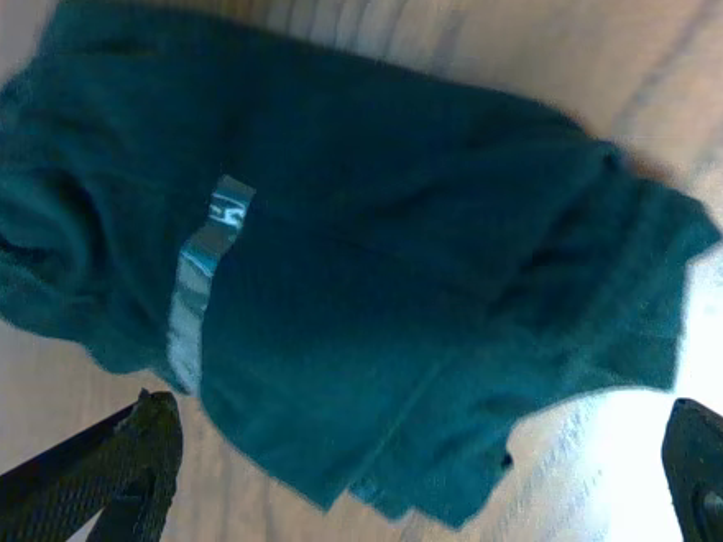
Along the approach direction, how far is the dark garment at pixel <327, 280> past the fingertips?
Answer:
5.3 centimetres more.
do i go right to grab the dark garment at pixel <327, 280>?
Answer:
no
